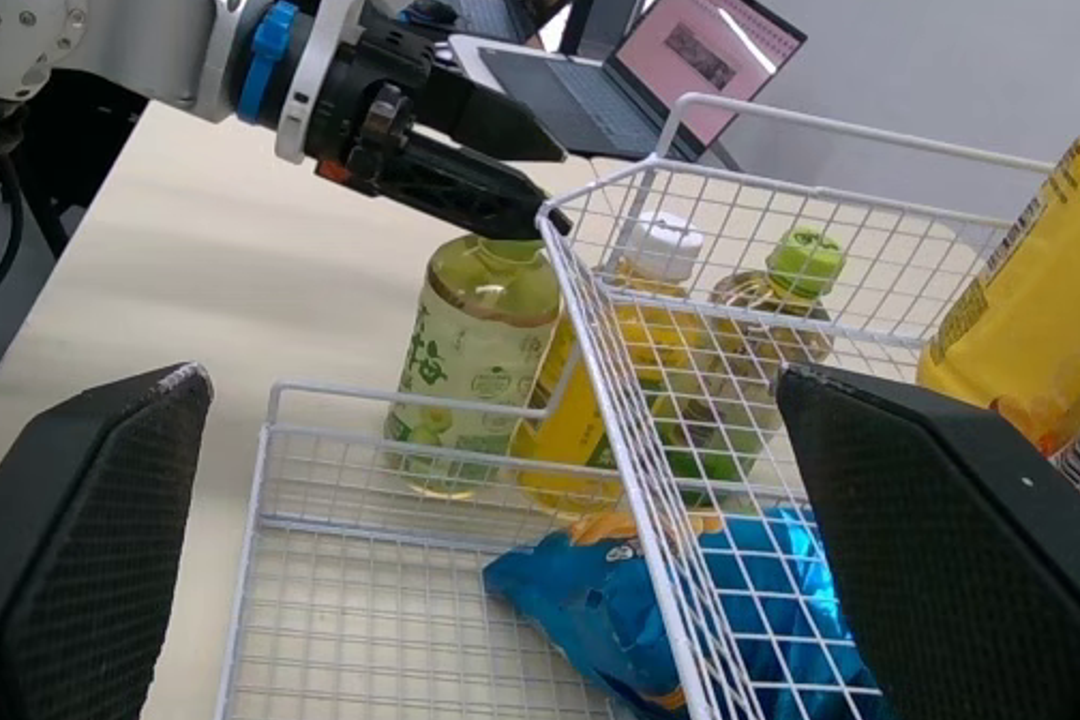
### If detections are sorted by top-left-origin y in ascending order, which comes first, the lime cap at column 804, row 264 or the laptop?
the laptop

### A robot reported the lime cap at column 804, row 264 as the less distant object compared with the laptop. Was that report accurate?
yes

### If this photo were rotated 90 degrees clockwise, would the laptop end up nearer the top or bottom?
bottom

